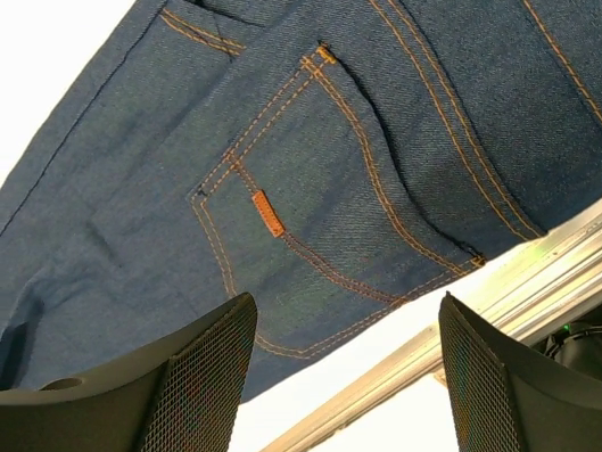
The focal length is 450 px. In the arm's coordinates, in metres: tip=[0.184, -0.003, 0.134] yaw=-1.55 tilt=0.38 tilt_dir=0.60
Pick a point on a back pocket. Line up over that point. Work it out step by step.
Back pocket: at (312, 223)
Where the gripper would land: (397, 176)
Offset right in the image: about -0.050 m
Offset up in the image: about -0.035 m
Image right, in the arm's axes = (cos(yaw), sin(yaw)) = (cos(-1.55), sin(-1.55)) = (0.021, -1.000)
Image up, in the arm's axes = (-sin(yaw), cos(yaw)) = (1.000, 0.021)
Move = offset right * image right + offset up * image up = -0.050 * (0.021, -1.000) + (-0.035) * (1.000, 0.021) = (-0.036, 0.049) m
Target = tip + move = (0.184, -0.003) + (-0.036, 0.049) = (0.148, 0.046) m
Distance to move = sqrt((-0.036)^2 + 0.049^2) = 0.061 m
Lined up to begin with (within 0.02 m)? 0.061 >= 0.02, so no
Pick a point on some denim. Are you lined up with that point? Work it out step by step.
Denim: at (322, 144)
Where the gripper would land: (397, 176)
Offset right in the image: about -0.043 m
Offset up in the image: about 0.013 m
Image right, in the arm's axes = (cos(yaw), sin(yaw)) = (cos(-1.55), sin(-1.55)) = (0.021, -1.000)
Image up, in the arm's axes = (-sin(yaw), cos(yaw)) = (1.000, 0.021)
Move = offset right * image right + offset up * image up = -0.043 * (0.021, -1.000) + 0.013 * (1.000, 0.021) = (0.012, 0.043) m
Target = tip + move = (0.184, -0.003) + (0.012, 0.043) = (0.196, 0.040) m
Distance to move = sqrt(0.012^2 + 0.043^2) = 0.045 m
Lined up (within 0.02 m)? 0.045 >= 0.02, so no
